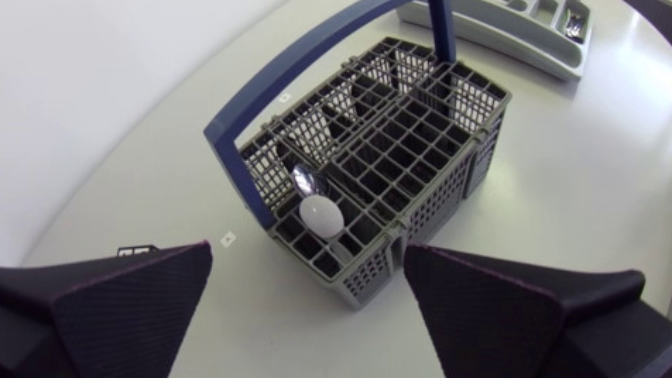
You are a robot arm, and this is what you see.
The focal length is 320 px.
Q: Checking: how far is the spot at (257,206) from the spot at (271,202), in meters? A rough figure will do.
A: 0.03 meters
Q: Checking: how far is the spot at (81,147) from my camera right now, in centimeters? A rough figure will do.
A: 48 centimeters
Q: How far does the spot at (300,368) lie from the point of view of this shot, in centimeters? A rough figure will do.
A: 27 centimeters
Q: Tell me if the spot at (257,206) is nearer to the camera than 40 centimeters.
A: Yep
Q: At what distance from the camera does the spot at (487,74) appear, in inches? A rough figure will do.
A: 16 inches
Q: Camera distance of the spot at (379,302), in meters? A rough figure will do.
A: 0.29 meters
